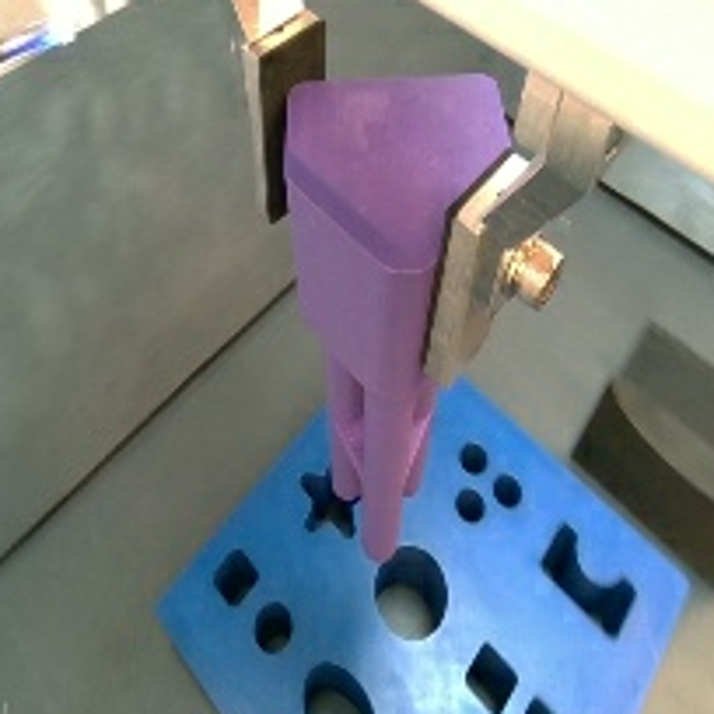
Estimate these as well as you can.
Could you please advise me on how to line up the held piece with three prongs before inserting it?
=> Please turn it so its three prongs line up with the group of three small round holes, then lower it gently.
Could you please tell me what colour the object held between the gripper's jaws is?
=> The object held by the gripper is purple.
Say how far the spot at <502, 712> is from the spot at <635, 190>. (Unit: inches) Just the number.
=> 16.5
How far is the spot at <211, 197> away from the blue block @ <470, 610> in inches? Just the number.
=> 12.3
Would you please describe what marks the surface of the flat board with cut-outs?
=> Its smooth surface has holes of various shapes, including circles, a star and squarish openings.
